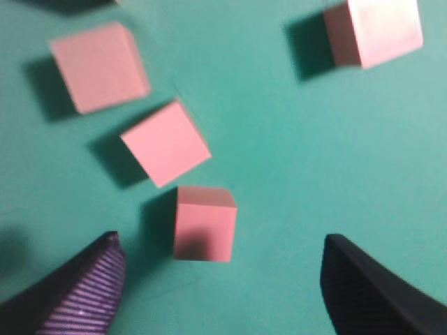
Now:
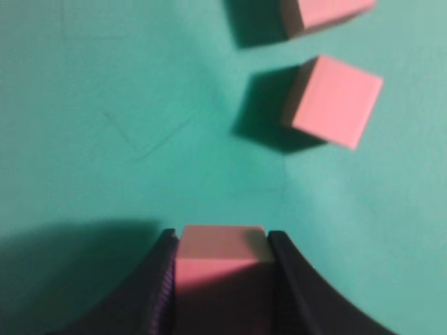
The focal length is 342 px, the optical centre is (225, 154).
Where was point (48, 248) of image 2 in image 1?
out of view
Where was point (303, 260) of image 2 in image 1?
on the gripper
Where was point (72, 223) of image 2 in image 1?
out of view
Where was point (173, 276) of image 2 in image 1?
on the gripper
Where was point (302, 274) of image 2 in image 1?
on the gripper
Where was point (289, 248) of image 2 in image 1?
on the gripper
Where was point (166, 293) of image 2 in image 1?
on the gripper
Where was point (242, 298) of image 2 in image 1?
out of view
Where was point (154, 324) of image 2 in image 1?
on the gripper
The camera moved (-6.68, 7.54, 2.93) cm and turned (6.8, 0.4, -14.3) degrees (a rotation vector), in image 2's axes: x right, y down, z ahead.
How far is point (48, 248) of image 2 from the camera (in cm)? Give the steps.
Match in image 1: out of view, so can't triangulate
Depth by eye ≈ 17.5 cm
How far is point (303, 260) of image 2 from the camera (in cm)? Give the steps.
Match in image 1: it moves with the camera, so can't triangulate
Depth by eye ≈ 9.7 cm
